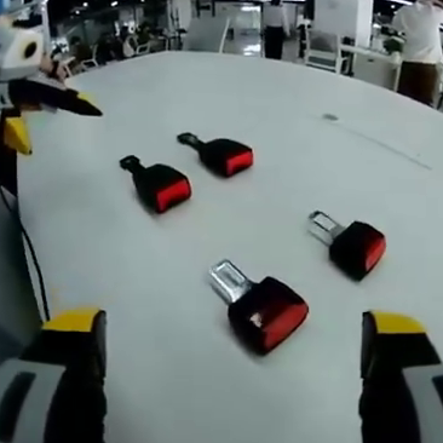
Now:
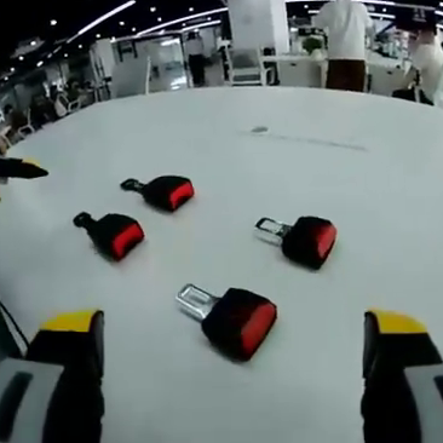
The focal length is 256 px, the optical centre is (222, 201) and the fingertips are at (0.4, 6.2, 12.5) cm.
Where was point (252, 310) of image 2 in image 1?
[284, 306]
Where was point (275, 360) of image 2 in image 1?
[295, 362]
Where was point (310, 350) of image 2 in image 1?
[328, 362]
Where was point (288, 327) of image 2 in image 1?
[316, 332]
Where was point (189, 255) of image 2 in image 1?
[233, 227]
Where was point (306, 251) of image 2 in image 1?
[353, 259]
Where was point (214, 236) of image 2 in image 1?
[264, 215]
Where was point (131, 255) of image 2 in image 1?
[173, 212]
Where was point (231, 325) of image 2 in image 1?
[258, 317]
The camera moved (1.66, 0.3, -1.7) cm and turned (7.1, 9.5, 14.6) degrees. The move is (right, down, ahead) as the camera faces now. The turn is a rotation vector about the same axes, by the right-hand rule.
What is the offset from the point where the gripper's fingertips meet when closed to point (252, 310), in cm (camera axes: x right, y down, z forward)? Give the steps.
In image 1: (284, 306)
Lens distortion: too large to triangulate
Depth ≈ 18.5 cm
Right of the camera ≈ 2.3 cm
Down from the camera ≈ 8.5 cm
Offset = (right, down, depth) - fingertips = (2.3, 8.5, 18.5) - (0.4, 6.2, 12.5) = (1.9, 2.3, 6.0) cm
If I closed now, would that point be between the fingertips? no
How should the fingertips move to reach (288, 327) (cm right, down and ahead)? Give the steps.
In image 1: (316, 332)
Lens distortion: too large to triangulate
Depth ≈ 19.5 cm
Right of the camera ≈ 5.7 cm
Down from the camera ≈ 10.8 cm
Offset = (right, down, depth) - fingertips = (5.7, 10.8, 19.5) - (0.4, 6.2, 12.5) = (5.3, 4.6, 7.0) cm
If I closed now, would that point be between the fingertips? no
